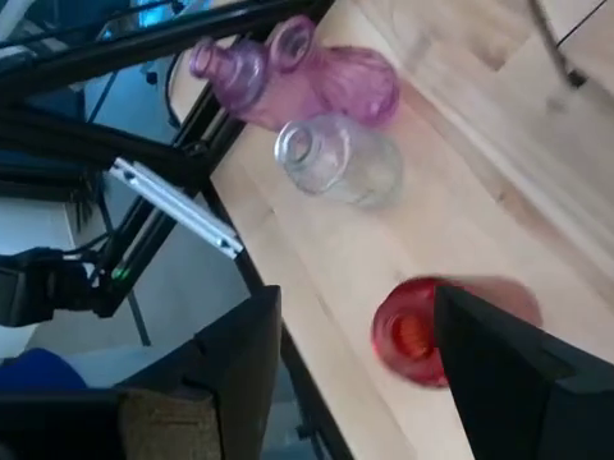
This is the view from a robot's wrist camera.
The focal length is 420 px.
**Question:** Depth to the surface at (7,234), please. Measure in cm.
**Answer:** 255.3 centimeters

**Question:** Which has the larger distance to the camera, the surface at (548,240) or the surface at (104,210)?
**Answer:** the surface at (104,210)

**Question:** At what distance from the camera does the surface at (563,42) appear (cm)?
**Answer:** 22.2 centimeters

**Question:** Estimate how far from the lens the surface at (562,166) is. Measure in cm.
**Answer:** 25.5 centimeters

